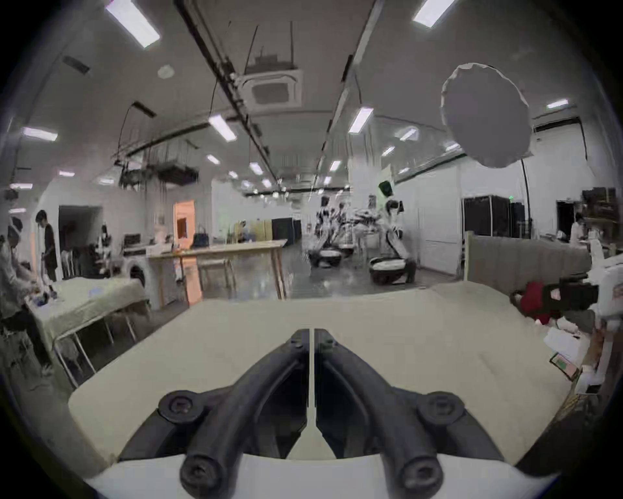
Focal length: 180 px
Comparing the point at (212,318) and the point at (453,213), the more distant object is the point at (453,213).
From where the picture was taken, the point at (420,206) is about 3.05m away.
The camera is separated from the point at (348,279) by 3.06m.
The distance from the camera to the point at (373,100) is 4.62m.
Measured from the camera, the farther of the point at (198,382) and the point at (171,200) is the point at (171,200).
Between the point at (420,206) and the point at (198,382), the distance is 3.79m.
